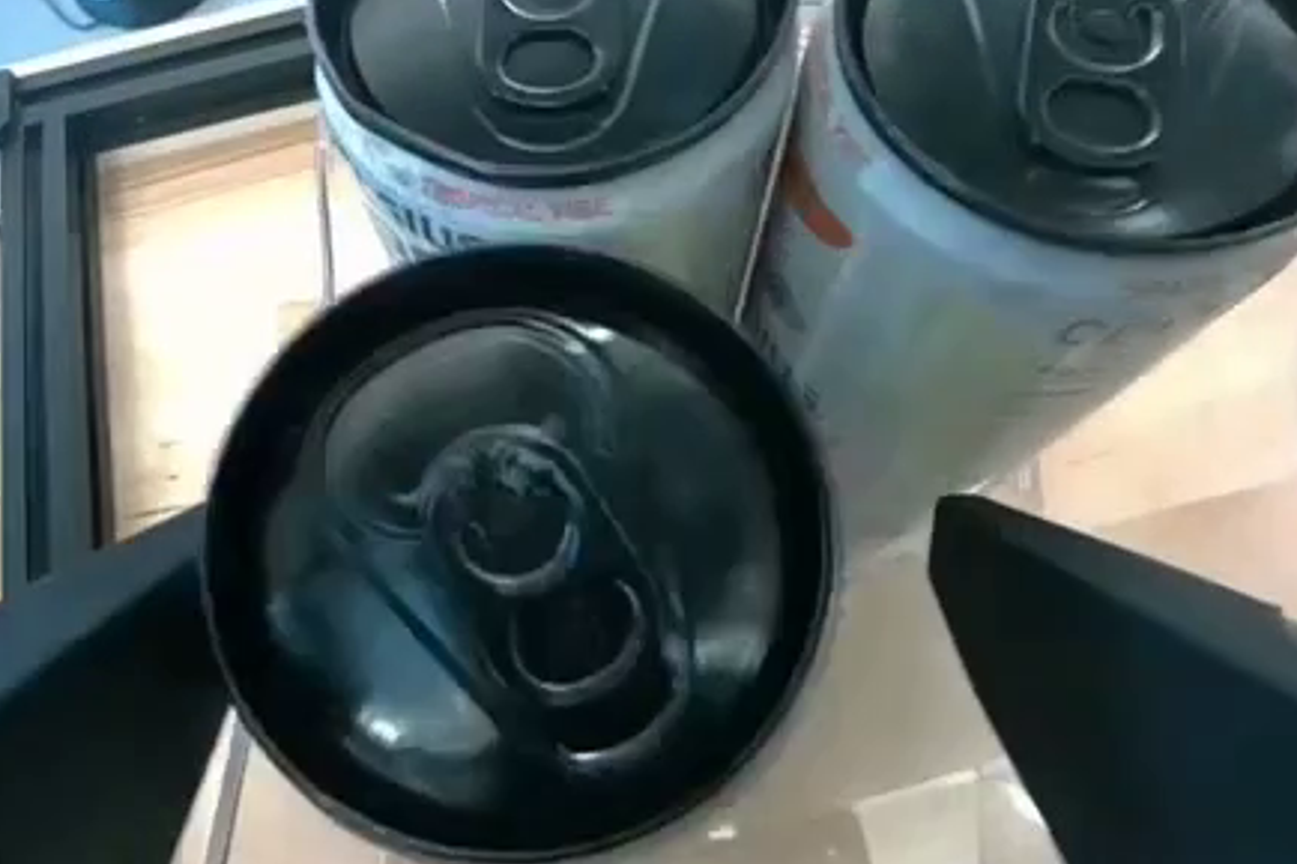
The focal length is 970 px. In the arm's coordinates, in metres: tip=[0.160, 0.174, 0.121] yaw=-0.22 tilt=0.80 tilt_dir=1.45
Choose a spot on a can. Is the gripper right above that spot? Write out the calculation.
Can: at (518, 572)
Going straight down, the gripper lands at: (612, 541)
Error right in the image ≈ -0.008 m
Error up in the image ≈ -0.010 m
Image right, in the arm's axes = (cos(yaw), sin(yaw)) = (cos(-0.22), sin(-0.22)) = (0.976, -0.218)
Image up, in the arm's axes = (-sin(yaw), cos(yaw)) = (0.218, 0.976)
Move = error right * image right + error up * image up = -0.008 * (0.976, -0.218) + (-0.010) * (0.218, 0.976) = (-0.010, -0.008) m
Goal = tip + move = (0.160, 0.174) + (-0.010, -0.008) = (0.150, 0.166) m
Length of the move = sqrt((-0.010)^2 + (-0.008)^2) = 0.013 m
Lined up (within 0.02 m)? 0.013 < 0.02, so yes
